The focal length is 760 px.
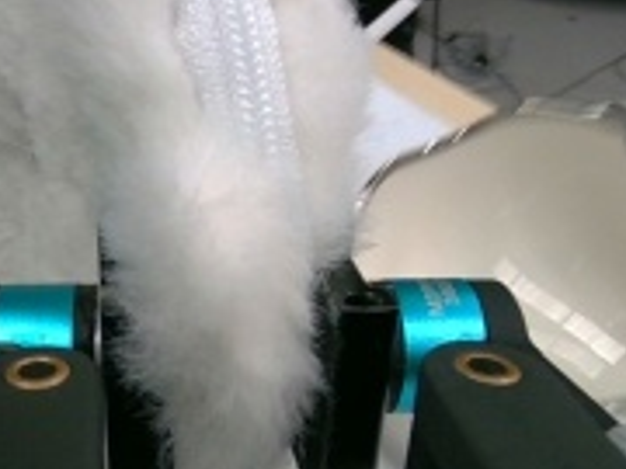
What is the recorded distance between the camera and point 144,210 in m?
0.090

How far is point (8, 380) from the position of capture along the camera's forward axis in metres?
0.066

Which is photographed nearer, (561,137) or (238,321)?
(238,321)

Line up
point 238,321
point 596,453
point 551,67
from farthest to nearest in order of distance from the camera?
1. point 551,67
2. point 238,321
3. point 596,453

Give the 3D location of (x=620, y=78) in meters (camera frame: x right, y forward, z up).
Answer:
(0.772, 2.186, 0.397)

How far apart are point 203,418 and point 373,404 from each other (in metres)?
0.021

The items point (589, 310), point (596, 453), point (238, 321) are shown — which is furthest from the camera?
point (589, 310)

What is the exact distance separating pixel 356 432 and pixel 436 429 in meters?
0.023

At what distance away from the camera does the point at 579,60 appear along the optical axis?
2268 mm

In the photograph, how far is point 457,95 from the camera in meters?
0.550

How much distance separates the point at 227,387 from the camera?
0.297 ft

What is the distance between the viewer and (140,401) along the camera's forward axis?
8.9cm

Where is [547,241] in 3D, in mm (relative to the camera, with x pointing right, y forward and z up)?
(78, 282, -3)

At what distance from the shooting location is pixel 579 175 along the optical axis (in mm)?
277

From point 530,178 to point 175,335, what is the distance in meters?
0.216

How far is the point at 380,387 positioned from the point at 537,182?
20.5cm

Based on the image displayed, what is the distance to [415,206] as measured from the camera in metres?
0.273

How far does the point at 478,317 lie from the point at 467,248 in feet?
0.631

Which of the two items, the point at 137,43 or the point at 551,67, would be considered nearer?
the point at 137,43

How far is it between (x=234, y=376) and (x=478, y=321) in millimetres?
28

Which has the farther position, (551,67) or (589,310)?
(551,67)

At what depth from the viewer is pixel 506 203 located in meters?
0.283

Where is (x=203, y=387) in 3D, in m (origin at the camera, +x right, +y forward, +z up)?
(-0.013, 0.090, -0.019)
